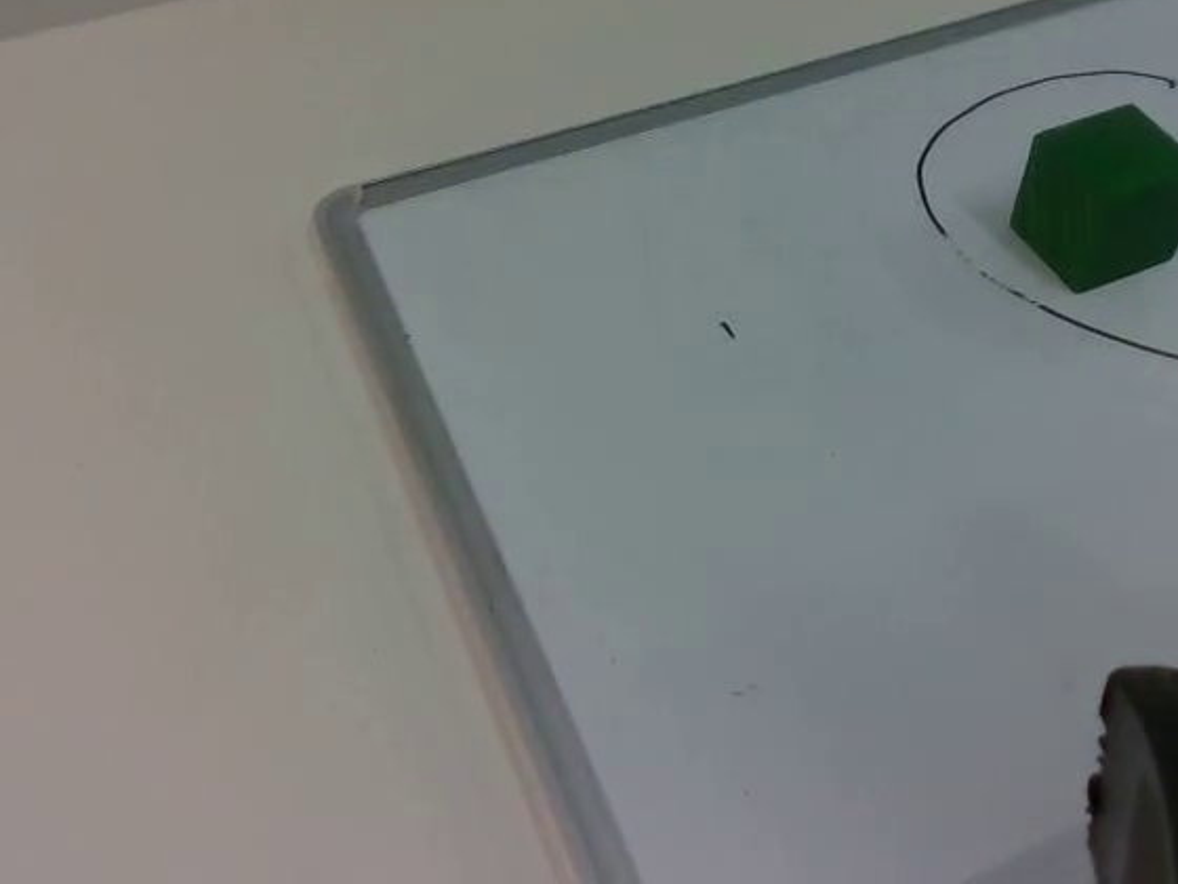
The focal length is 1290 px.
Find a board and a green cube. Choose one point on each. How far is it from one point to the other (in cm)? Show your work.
Board: at (821, 499), depth ≈ 46.7 cm
Green cube: at (1109, 188), depth ≈ 50.3 cm
Difference across the image ≈ 16.5 cm
Depth difference = 50.3 - 46.7 = 3.6 cm
Distance = sqrt(difference across the image^2 + depth difference^2) = sqrt(16.5^2 + 3.6^2) = 16.9 cm
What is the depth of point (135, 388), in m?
0.51
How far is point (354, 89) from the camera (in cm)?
64.0
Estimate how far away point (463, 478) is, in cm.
47.5
